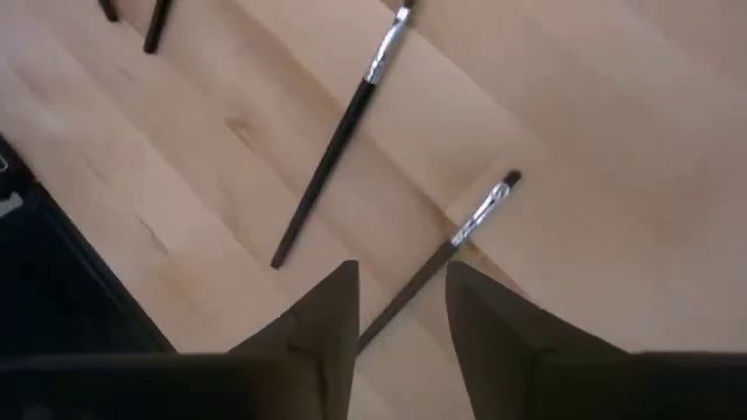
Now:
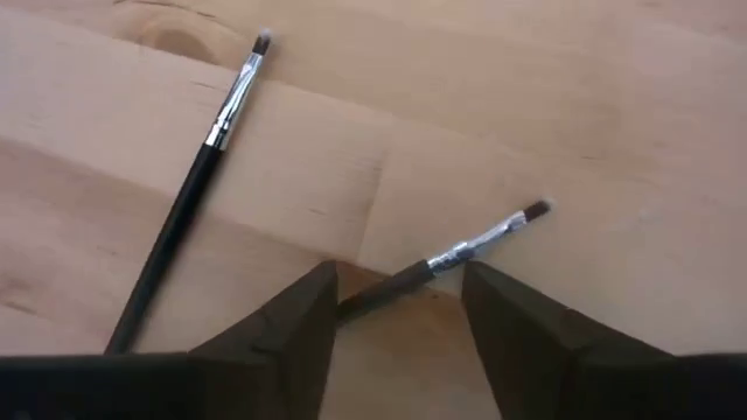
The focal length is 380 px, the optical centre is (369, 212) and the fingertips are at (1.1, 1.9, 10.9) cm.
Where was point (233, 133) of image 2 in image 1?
[383, 71]
